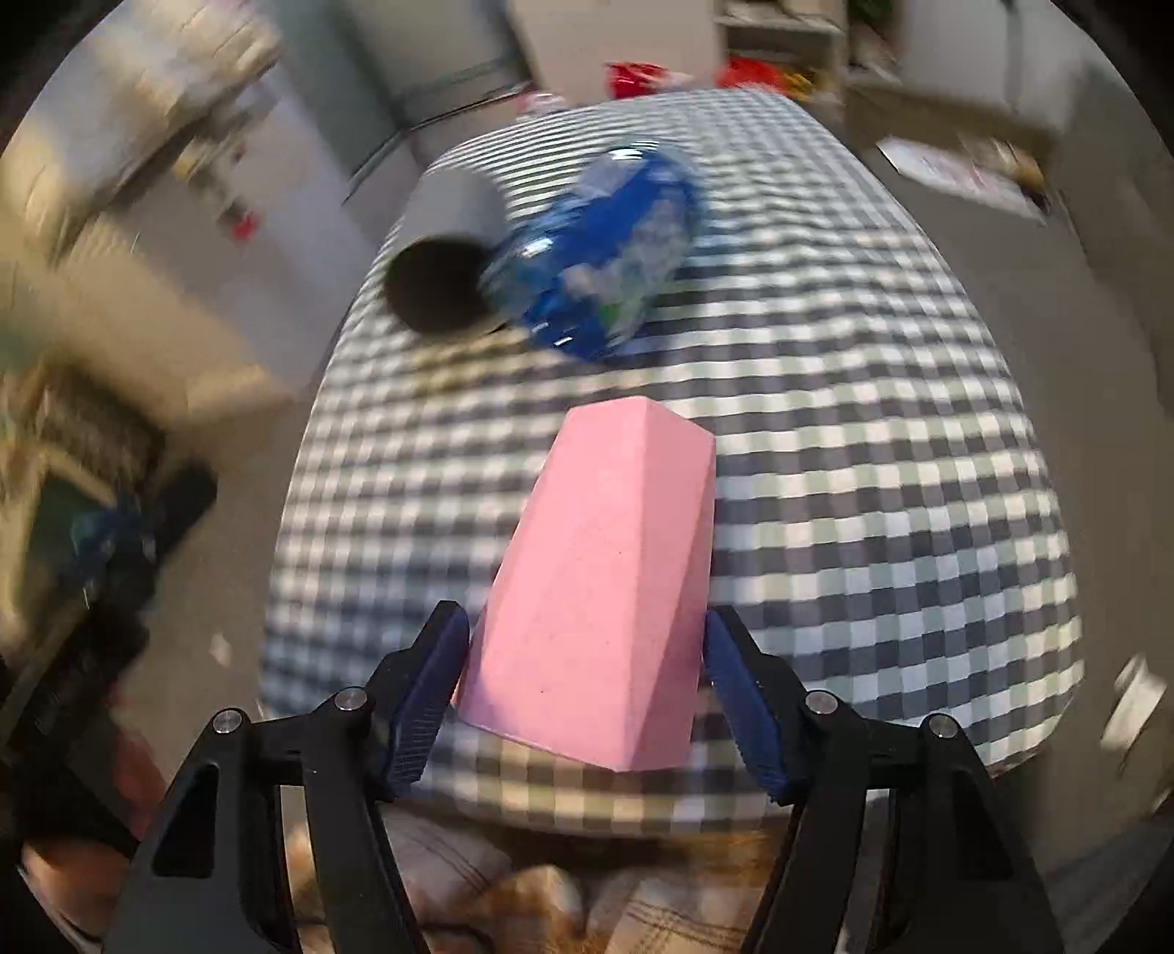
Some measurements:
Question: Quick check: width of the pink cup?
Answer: 2.1 in

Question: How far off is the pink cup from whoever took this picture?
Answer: 3.8 in

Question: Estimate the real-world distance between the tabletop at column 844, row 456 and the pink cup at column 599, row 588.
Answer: 4.6 in

